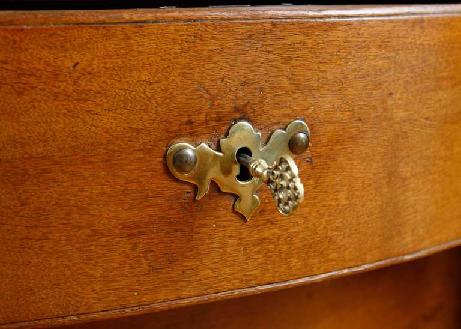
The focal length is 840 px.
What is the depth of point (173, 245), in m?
0.384
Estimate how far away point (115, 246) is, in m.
0.373
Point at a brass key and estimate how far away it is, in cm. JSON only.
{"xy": [278, 180], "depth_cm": 36.4}
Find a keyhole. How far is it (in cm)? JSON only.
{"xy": [243, 169], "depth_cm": 39.9}
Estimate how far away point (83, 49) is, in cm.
34.6
